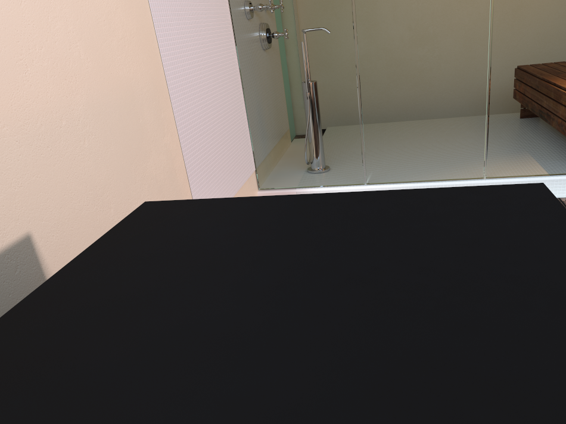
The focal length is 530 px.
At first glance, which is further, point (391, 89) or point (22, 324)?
point (391, 89)

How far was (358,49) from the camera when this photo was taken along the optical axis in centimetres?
292

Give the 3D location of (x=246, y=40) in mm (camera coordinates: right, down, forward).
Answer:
(-204, -967, 3008)

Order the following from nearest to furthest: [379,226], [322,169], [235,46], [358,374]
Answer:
[358,374], [379,226], [235,46], [322,169]

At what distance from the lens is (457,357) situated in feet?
1.74

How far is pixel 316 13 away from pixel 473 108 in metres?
1.00

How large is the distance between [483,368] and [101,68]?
1.46m

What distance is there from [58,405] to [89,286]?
0.89 ft

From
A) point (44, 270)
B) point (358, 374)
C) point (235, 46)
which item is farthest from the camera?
point (235, 46)

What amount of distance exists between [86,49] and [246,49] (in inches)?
62.8

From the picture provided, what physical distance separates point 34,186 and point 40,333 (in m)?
0.71

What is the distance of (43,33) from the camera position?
1354 millimetres

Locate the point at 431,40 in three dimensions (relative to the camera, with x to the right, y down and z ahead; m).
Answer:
(0.79, -0.91, 2.84)

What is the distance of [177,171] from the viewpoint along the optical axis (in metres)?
2.12

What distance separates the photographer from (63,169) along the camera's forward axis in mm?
1388

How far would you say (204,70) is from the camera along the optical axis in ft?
8.19

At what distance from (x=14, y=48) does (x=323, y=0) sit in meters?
1.98

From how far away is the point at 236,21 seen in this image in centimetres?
298

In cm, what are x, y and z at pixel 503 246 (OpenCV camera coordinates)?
(31, 5, 75)

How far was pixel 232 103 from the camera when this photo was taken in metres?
2.90

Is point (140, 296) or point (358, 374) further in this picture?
point (140, 296)

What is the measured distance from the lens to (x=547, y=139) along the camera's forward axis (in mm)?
2922

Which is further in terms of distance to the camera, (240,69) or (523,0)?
(240,69)
